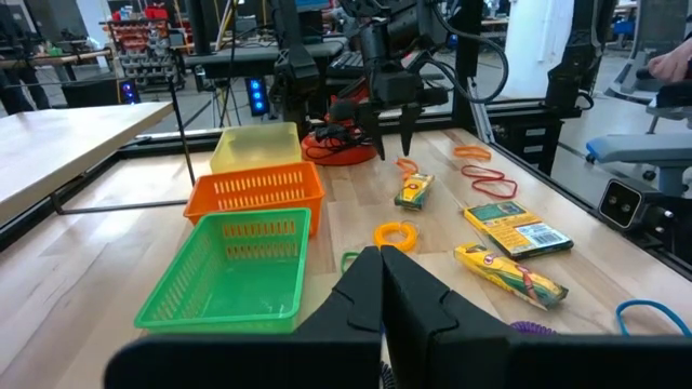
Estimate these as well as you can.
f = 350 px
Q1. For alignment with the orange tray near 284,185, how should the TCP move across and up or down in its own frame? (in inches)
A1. Aligning the claw with the orange tray near 284,185 in the gripper's own frame takes 3.9 in left and 3.6 in down.

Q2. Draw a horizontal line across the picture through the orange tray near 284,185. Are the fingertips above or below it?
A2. The fingertips appear below the orange tray near 284,185 in the picture.

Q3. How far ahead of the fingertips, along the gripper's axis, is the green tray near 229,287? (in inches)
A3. The green tray near 229,287: 7.8 in.

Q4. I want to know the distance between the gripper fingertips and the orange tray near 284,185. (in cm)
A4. Roughly 38.5 cm.

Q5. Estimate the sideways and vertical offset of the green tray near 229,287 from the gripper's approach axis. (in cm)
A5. The sideways and vertical offset from the gripper's axis to the green tray near 229,287 is 12.9 cm left and 14.6 cm down.

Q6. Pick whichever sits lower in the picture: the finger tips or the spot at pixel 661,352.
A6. In the picture, the spot at pixel 661,352 appears lower than the finger tips.

